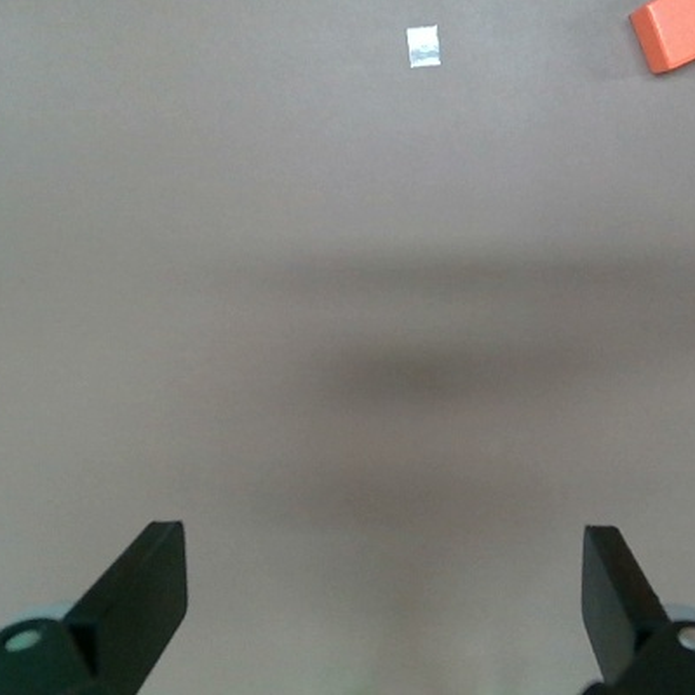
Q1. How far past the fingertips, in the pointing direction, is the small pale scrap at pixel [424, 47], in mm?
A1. 389

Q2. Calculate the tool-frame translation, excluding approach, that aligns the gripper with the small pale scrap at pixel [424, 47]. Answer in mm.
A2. right 6; up 216

